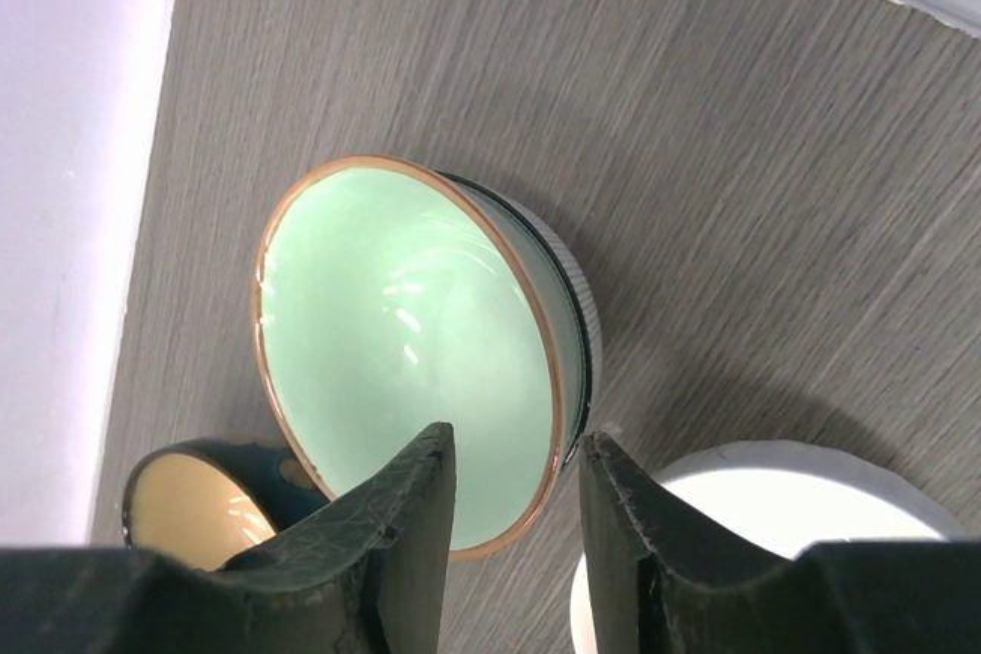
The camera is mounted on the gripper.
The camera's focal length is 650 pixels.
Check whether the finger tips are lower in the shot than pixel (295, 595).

Nope

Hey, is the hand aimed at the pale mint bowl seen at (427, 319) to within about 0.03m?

Nope

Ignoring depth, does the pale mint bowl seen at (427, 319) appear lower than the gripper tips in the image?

Nope

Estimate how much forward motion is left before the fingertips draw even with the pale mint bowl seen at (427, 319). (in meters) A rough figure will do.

0.07m

